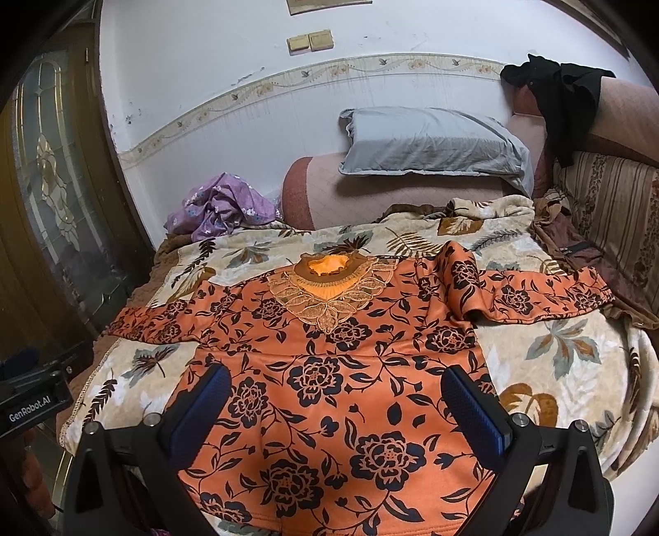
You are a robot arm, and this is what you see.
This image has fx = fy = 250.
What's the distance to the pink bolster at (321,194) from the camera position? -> 0.701 metres
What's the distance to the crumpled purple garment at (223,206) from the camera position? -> 0.680 metres
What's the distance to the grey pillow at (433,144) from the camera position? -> 0.545 metres
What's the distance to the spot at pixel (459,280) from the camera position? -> 0.362 metres
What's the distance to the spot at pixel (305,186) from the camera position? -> 0.713 metres
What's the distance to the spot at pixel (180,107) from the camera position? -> 0.732 metres
